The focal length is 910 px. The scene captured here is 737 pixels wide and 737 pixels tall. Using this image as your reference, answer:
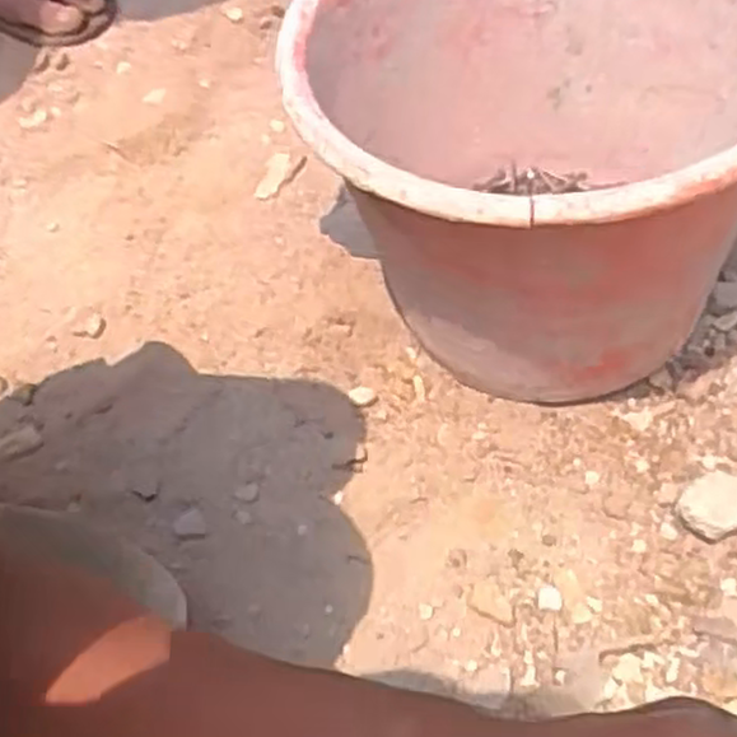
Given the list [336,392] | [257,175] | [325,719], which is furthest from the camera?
[257,175]

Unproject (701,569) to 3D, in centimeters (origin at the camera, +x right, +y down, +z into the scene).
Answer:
(18.7, 11.3, 49.7)

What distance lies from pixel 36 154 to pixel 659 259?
53.9 centimetres

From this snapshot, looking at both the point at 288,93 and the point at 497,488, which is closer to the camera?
the point at 288,93

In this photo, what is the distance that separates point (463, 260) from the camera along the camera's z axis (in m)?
0.462

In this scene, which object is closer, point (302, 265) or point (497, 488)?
point (497, 488)

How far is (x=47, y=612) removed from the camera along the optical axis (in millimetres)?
309

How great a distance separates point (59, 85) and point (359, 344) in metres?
0.401

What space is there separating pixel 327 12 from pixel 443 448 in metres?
0.256

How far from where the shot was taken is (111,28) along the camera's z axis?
0.857 meters

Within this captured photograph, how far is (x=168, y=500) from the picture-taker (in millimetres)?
557

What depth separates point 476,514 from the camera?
0.536 metres

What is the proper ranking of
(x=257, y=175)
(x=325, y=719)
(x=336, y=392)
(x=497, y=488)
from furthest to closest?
(x=257, y=175) > (x=336, y=392) > (x=497, y=488) > (x=325, y=719)

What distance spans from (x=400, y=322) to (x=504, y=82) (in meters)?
0.172

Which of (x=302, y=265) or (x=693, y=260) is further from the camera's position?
(x=302, y=265)

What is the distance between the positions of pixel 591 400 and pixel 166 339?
291 mm

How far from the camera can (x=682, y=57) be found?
57.8cm

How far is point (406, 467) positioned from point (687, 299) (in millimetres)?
190

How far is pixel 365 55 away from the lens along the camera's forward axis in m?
0.566

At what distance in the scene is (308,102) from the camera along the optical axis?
1.511 feet

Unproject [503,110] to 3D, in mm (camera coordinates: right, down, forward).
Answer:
(91, -169, 624)

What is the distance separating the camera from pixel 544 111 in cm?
63.5

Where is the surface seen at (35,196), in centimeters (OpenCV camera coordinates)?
(-26.3, -13.2, 74.8)
